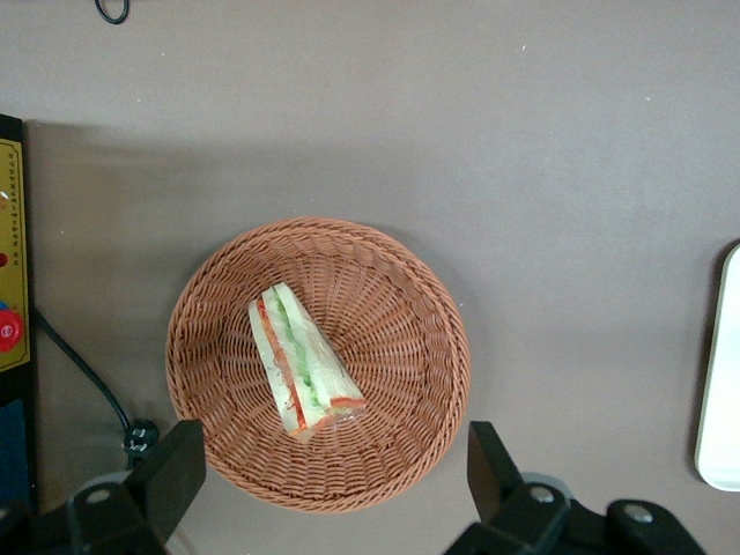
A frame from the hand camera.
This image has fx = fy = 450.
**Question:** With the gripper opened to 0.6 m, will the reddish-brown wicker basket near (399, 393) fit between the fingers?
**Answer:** Yep

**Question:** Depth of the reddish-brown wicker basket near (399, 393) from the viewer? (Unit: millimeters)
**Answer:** The distance between the lens and the reddish-brown wicker basket near (399, 393) is 464 mm.

